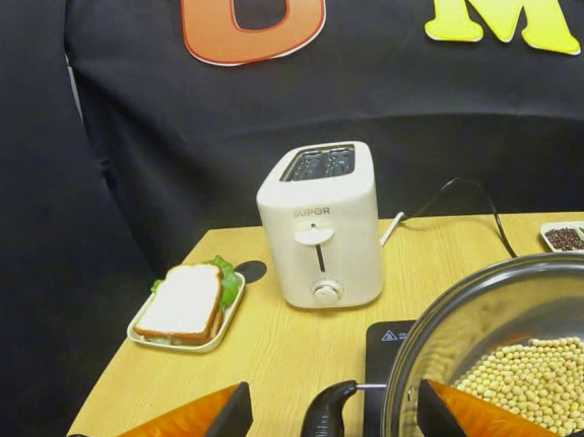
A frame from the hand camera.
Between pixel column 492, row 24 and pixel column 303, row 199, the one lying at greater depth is pixel column 492, row 24.
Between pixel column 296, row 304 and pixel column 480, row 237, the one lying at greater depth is pixel column 480, row 237.
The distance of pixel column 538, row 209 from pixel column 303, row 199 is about 53.7 centimeters.
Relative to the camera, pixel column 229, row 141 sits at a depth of 58.3 centimeters.
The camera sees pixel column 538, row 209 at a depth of 52.5 centimeters.
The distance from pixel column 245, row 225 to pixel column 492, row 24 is 66.6 centimeters.
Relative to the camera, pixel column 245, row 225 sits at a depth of 65.2 centimeters.
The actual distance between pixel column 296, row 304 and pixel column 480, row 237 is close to 30.5 centimeters.
